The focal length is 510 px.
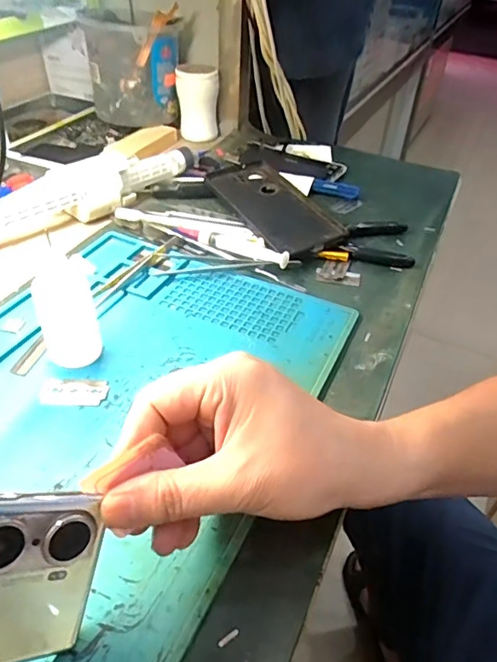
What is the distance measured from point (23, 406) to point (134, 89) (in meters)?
0.47

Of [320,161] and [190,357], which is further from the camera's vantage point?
[320,161]

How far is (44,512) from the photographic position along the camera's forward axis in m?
0.20

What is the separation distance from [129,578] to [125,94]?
0.58 m

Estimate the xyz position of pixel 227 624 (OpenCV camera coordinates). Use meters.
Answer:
(-0.010, 0.137, 0.232)

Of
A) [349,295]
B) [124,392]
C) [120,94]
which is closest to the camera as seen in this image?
[124,392]

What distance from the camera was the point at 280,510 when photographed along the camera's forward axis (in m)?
0.22

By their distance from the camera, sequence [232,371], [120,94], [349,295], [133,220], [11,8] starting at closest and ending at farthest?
[232,371]
[349,295]
[133,220]
[11,8]
[120,94]

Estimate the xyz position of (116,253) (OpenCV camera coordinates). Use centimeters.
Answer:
(-11.7, -6.9, 45.8)

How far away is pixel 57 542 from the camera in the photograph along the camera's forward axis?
204 millimetres

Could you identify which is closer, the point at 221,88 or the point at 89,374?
the point at 89,374

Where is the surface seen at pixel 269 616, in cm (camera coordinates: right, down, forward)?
(1.0, 13.5, 23.5)

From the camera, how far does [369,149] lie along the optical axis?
2.08m

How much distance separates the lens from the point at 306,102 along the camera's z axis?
725mm

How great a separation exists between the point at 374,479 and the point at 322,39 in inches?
24.70

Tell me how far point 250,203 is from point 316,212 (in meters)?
0.07

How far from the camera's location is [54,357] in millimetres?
354

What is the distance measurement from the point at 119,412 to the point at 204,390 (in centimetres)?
12.2

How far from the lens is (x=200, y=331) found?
389 millimetres

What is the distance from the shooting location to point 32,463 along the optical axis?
28.8 cm

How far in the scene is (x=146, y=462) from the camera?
224mm

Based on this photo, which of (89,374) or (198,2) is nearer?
(89,374)

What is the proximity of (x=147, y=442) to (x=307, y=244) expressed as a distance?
29.2 cm
